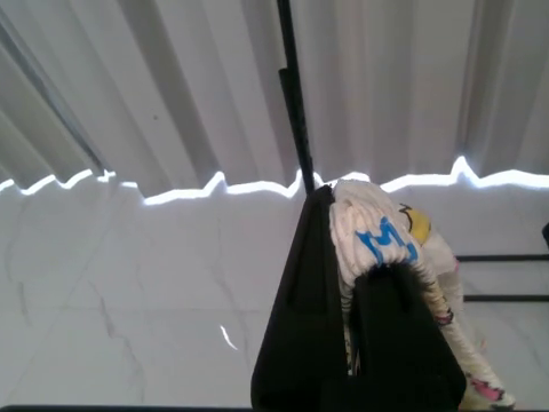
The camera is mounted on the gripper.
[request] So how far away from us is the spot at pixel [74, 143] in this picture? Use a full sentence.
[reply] Seen from the camera, the spot at pixel [74, 143] lies at a depth of 64.7 in.
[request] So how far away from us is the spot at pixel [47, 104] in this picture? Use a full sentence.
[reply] Seen from the camera, the spot at pixel [47, 104] lies at a depth of 59.4 in.
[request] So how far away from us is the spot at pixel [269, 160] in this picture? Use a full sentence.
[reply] Seen from the camera, the spot at pixel [269, 160] lies at a depth of 56.7 in.
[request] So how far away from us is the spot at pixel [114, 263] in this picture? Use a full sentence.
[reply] Seen from the camera, the spot at pixel [114, 263] lies at a depth of 55.6 in.
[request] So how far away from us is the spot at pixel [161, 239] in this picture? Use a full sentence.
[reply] Seen from the camera, the spot at pixel [161, 239] lies at a depth of 56.9 in.
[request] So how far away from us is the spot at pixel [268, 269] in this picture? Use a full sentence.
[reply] Seen from the camera, the spot at pixel [268, 269] lies at a depth of 49.7 in.
